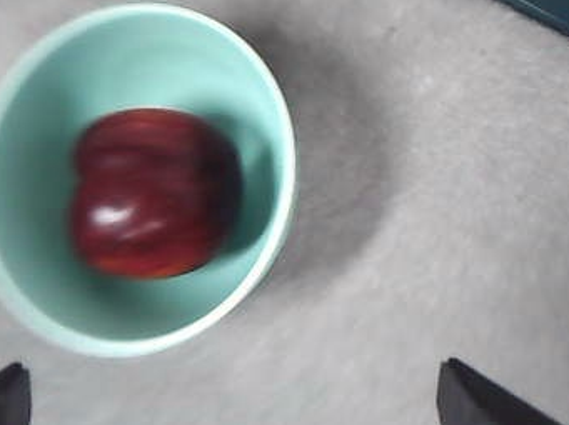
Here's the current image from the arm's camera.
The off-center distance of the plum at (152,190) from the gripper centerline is 0.028 m left.
